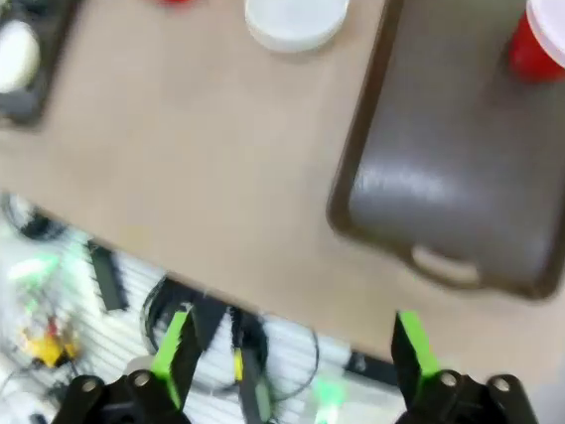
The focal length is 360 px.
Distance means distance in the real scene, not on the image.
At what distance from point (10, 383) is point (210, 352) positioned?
0.628m

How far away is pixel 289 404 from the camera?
1.888 feet

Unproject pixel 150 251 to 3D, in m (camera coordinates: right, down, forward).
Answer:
(-0.175, 0.052, 0.455)

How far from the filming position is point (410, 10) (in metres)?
0.355

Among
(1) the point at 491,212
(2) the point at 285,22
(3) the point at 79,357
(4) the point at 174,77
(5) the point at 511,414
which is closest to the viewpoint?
(5) the point at 511,414

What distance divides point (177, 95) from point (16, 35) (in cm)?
34.5

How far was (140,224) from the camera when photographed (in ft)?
1.496

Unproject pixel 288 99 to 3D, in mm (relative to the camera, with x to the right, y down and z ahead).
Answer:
(6, -128, 399)

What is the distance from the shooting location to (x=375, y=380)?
526 mm

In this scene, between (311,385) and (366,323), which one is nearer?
(366,323)

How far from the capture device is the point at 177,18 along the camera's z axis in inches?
16.77

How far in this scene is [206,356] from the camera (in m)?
0.603

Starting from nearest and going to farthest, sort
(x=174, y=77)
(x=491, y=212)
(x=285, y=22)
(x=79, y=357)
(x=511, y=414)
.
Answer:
(x=511, y=414)
(x=491, y=212)
(x=285, y=22)
(x=174, y=77)
(x=79, y=357)

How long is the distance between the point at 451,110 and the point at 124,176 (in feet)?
1.364

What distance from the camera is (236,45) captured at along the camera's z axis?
40.9 centimetres

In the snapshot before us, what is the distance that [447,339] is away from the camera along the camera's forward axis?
373 millimetres

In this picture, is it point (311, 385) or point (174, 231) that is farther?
point (311, 385)

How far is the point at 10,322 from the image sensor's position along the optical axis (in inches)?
28.21

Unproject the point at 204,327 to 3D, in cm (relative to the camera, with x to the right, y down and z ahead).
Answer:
(-13.5, 19.7, 58.7)

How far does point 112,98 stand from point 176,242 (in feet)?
0.740

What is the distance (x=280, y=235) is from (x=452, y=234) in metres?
0.194

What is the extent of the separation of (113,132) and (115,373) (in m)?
0.509

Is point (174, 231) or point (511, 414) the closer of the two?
point (511, 414)
